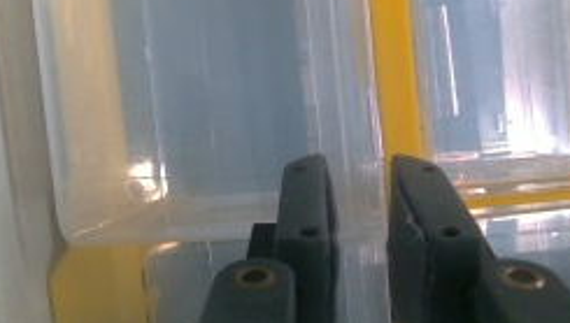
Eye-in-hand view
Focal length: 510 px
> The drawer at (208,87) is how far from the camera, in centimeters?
16.5 cm or so.
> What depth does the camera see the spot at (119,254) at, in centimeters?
Close to 16.1 cm.
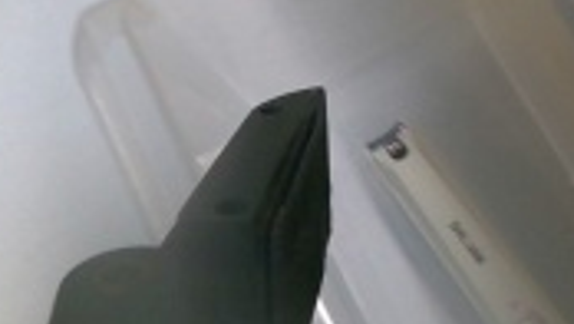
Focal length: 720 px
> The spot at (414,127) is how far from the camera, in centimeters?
21.4 cm or so.
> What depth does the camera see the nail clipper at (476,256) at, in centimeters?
Close to 16.6 cm.
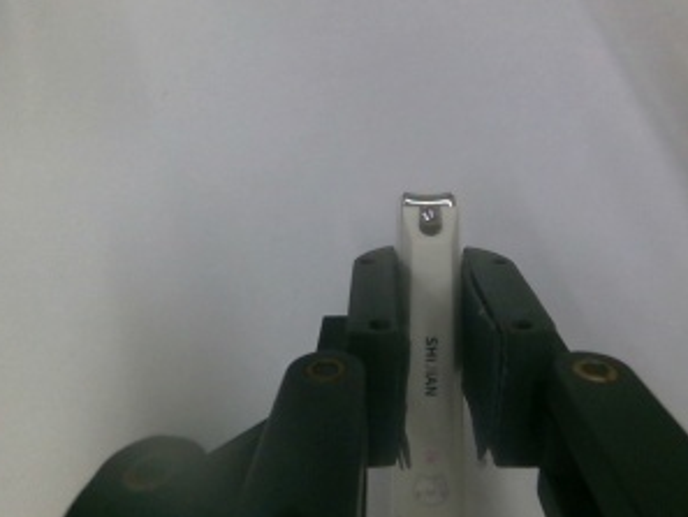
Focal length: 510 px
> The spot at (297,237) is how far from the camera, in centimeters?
15.4 cm or so.
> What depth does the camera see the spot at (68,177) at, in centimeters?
Close to 17.2 cm.
